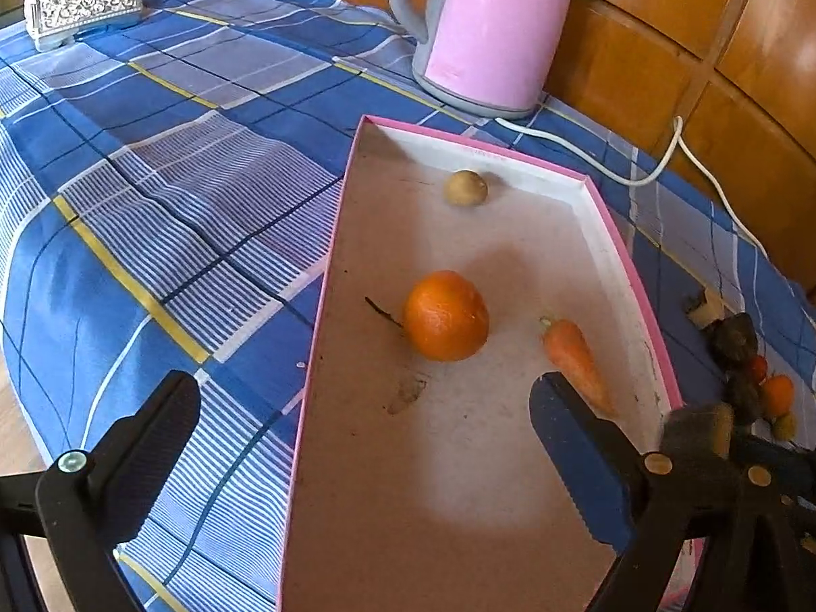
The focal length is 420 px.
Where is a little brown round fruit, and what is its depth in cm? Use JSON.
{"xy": [466, 187], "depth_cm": 25.9}
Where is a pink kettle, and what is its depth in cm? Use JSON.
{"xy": [496, 6], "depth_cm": 31.4}
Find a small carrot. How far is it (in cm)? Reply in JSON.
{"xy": [577, 364], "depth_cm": 18.4}
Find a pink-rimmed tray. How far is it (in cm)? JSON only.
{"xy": [435, 492], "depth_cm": 14.5}
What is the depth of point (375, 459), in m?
0.152
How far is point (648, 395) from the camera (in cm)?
18.1
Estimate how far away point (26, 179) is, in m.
0.223
